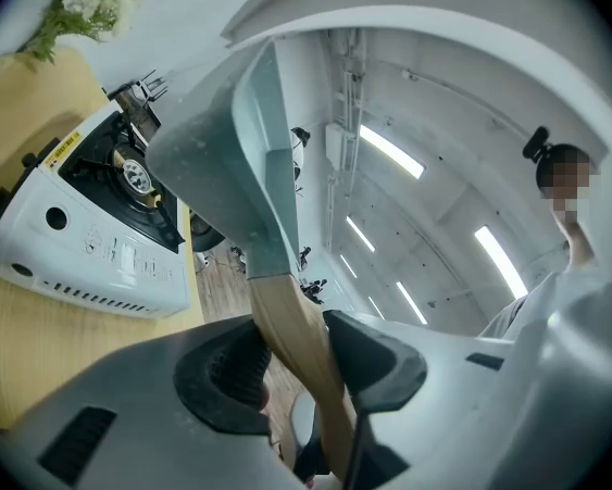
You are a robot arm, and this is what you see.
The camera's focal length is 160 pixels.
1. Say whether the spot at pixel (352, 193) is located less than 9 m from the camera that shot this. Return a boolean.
true
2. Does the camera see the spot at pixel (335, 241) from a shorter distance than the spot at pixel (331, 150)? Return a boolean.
false
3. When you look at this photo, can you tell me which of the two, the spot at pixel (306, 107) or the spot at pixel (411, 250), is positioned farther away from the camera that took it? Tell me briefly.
the spot at pixel (411, 250)
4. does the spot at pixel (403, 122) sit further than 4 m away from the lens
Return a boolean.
false
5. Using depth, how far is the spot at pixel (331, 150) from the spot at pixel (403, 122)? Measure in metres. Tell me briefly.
1.80 m or so.
